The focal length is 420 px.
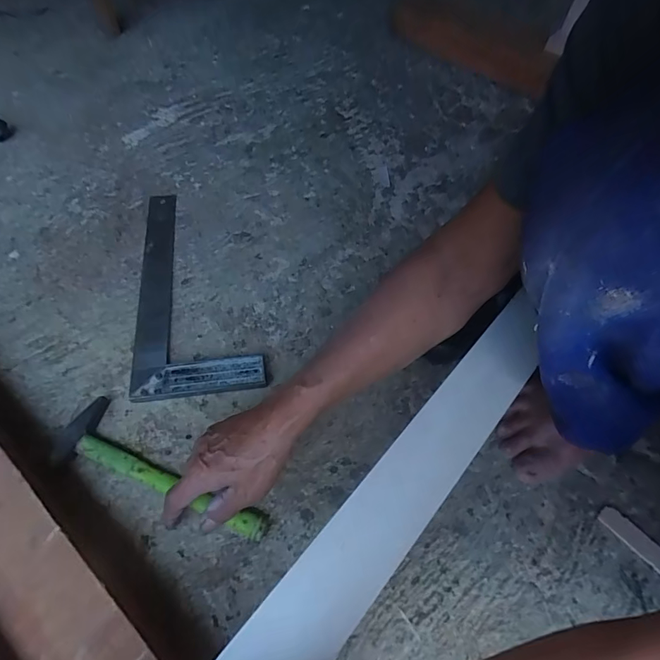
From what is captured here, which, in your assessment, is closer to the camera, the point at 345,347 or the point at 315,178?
the point at 345,347

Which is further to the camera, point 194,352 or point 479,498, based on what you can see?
point 194,352

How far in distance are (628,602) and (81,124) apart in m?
1.027

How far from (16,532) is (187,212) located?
46.5cm

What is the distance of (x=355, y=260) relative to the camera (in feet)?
2.059

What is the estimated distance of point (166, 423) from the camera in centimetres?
48.2

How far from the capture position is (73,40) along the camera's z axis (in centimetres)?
83.4

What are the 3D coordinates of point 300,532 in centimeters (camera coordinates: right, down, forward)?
(-3.1, 20.8, 43.2)

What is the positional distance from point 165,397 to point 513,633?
42.9cm

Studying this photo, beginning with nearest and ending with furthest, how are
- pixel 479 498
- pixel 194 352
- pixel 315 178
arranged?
1. pixel 479 498
2. pixel 194 352
3. pixel 315 178

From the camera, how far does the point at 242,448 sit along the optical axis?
15.04 inches

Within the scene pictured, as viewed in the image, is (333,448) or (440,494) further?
(333,448)

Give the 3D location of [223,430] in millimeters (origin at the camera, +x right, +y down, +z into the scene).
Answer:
(-101, 96, 401)

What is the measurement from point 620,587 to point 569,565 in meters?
0.049

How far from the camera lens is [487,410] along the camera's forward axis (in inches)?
15.60

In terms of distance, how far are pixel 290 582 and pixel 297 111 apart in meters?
0.790

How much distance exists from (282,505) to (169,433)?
0.496 feet

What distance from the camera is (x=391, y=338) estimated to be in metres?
0.387

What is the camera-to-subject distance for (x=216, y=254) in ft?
2.011

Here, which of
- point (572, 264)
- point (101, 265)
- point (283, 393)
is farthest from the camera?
point (101, 265)

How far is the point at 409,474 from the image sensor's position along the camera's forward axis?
0.358 metres

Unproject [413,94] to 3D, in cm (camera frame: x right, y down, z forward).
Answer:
(17.7, -50.0, 89.3)

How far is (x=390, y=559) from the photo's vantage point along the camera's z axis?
0.324 meters
